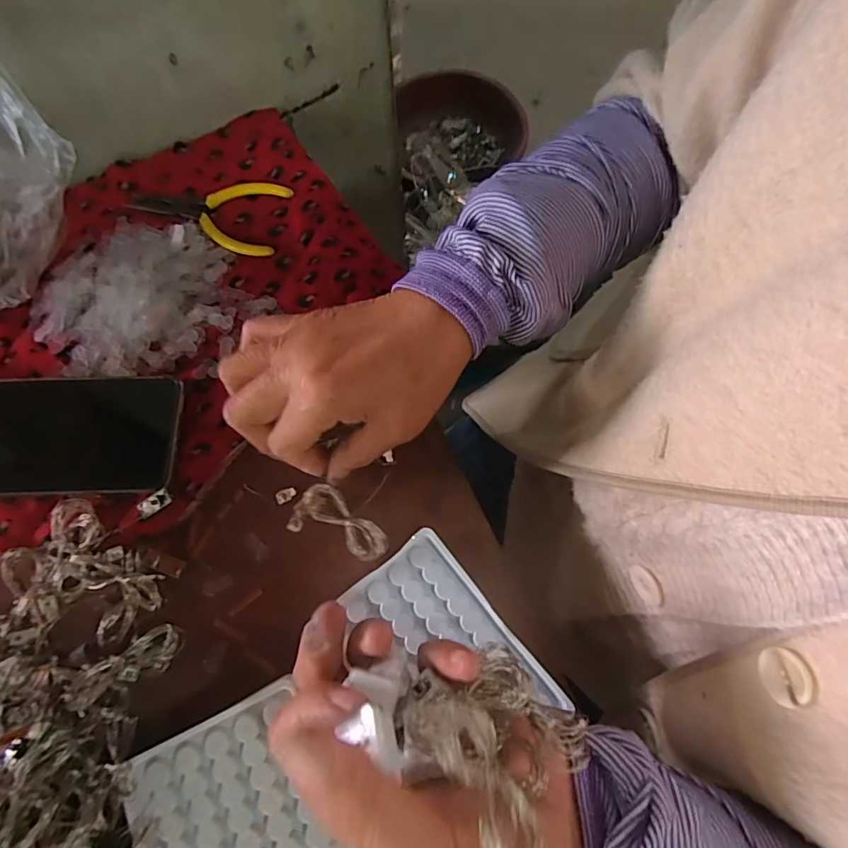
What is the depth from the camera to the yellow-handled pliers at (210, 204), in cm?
37.6
